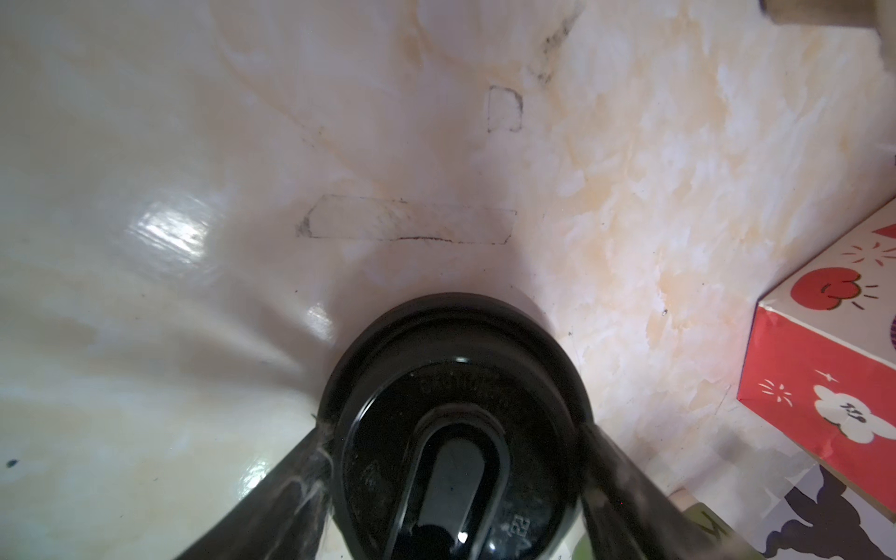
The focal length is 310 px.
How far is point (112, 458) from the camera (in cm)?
9.1
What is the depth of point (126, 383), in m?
0.085
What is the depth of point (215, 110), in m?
0.070
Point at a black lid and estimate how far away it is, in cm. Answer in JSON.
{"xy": [462, 411], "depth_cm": 8.3}
